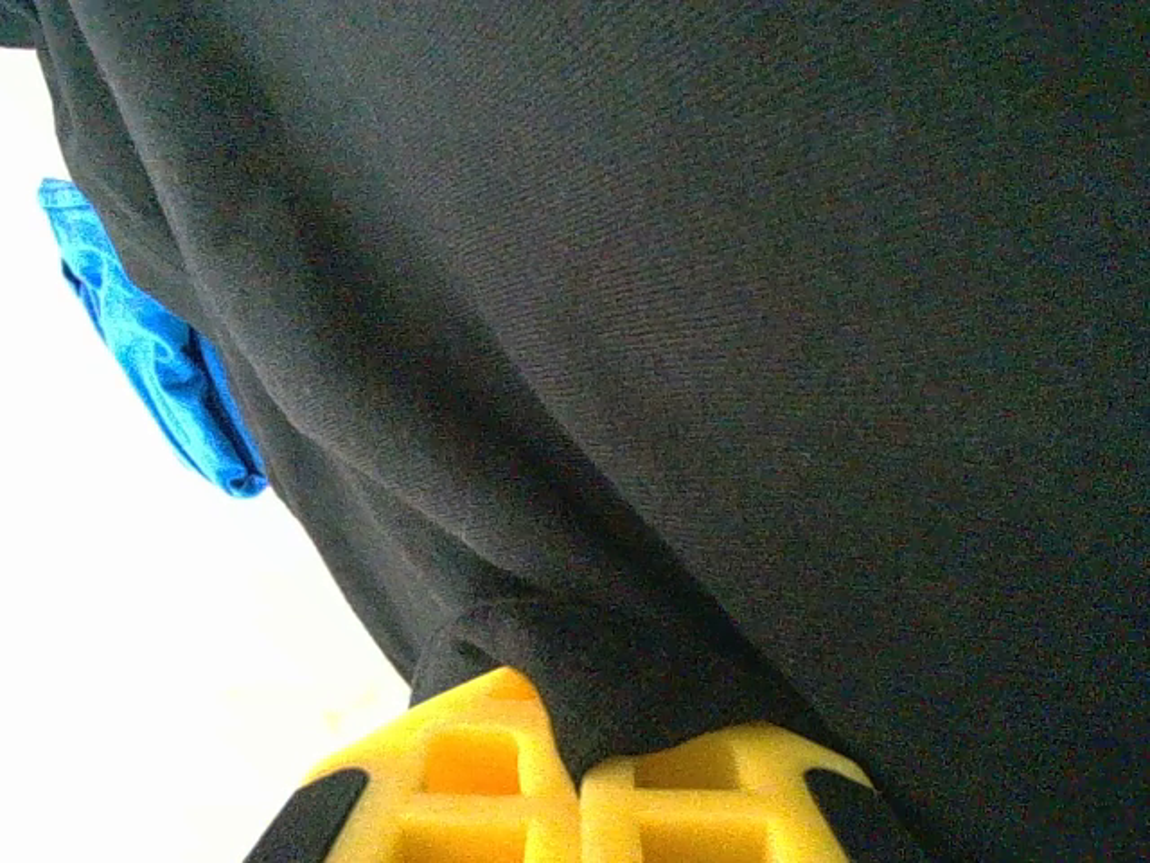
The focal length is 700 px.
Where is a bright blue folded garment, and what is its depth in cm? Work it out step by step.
Position in the image: (153, 360)
Endpoints: (50, 180), (256, 495)
Span in the image = √((256 − 50)² + (495 − 180)²) = 376 px
Real span ≈ 16.5 cm
Depth = focal length × real span ÷ span in the image = 700 × 16.5 ÷ 376 = 30.7 cm
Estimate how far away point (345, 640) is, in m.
0.620
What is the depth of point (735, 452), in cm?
7.1
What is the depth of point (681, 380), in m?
0.072
